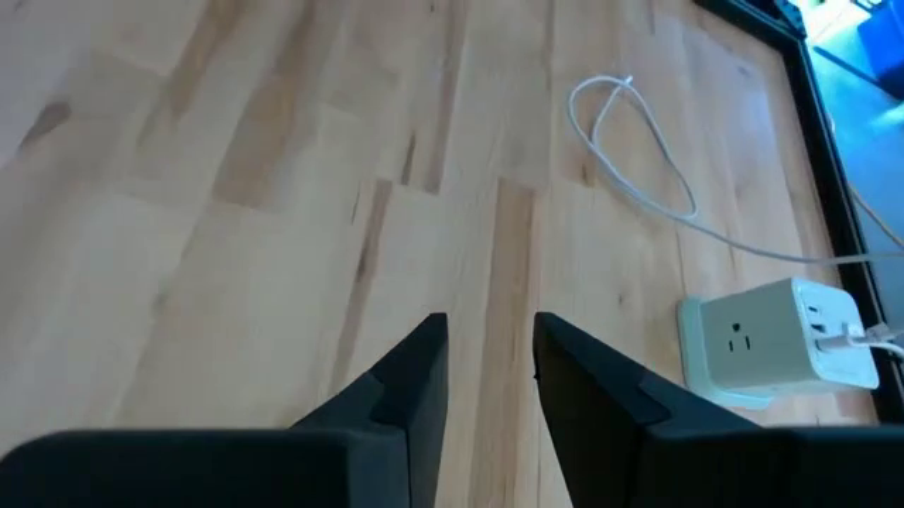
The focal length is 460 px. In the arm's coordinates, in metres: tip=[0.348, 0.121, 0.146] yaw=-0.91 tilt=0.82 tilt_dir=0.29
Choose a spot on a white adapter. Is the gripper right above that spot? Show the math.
White adapter: at (754, 353)
Going straight down, the gripper lands at: (363, 395)
Error right in the image: about 0.246 m
Error up in the image: about 0.030 m
Image right, in the arm's axes = (cos(yaw), sin(yaw)) = (cos(-0.91), sin(-0.91)) = (0.614, -0.790)
Image up, in the arm's axes = (-sin(yaw), cos(yaw)) = (0.790, 0.614)
Move = error right * image right + error up * image up = 0.246 * (0.614, -0.790) + 0.030 * (0.790, 0.614) = (0.175, -0.176) m
New position = tip + move = (0.348, 0.121) + (0.175, -0.176) = (0.523, -0.055) m
Length of the move = sqrt(0.175^2 + (-0.176)^2) = 0.248 m
Lined up (within 0.02 m)? 0.248 >= 0.02, so no
